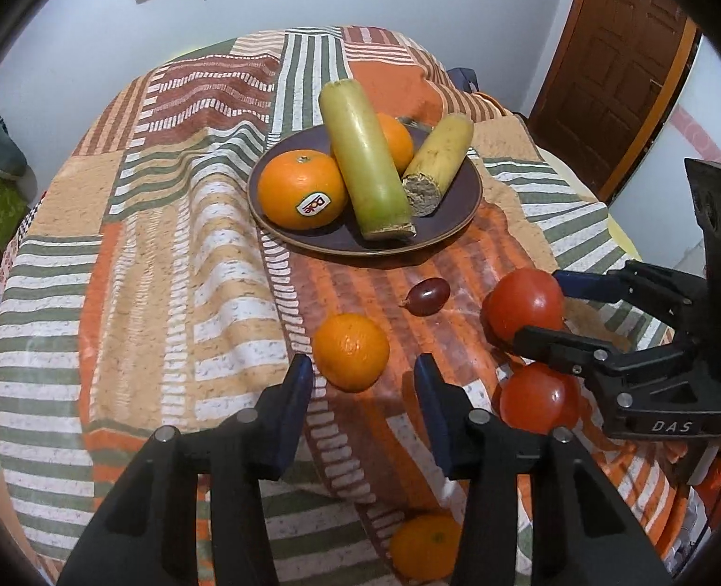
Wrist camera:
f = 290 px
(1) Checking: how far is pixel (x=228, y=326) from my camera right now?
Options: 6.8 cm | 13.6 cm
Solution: 13.6 cm
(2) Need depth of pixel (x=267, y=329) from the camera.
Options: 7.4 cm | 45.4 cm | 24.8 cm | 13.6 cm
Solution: 13.6 cm
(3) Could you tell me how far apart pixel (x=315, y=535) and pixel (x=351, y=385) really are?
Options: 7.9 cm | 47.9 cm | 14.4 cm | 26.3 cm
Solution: 7.9 cm
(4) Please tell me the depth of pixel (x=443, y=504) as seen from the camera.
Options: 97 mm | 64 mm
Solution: 97 mm
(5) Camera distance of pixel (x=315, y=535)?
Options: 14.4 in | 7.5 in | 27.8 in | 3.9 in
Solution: 3.9 in
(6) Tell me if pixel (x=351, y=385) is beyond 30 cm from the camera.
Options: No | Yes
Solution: No
